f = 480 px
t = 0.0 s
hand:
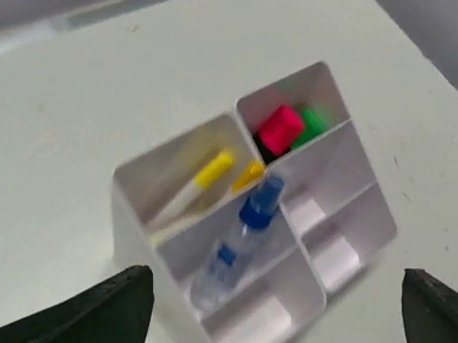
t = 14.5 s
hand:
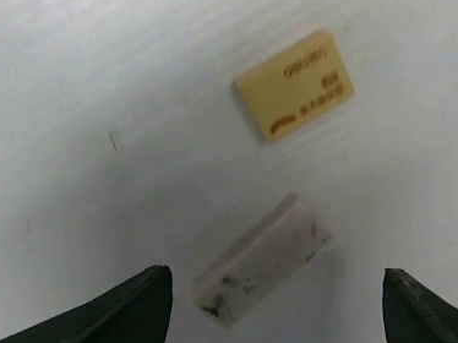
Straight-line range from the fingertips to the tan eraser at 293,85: 2.3 inches.
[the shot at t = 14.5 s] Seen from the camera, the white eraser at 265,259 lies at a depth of 6.7 inches.
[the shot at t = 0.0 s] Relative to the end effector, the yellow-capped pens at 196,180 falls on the left.
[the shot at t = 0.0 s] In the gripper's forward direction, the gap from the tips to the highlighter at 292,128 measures 8.9 inches.
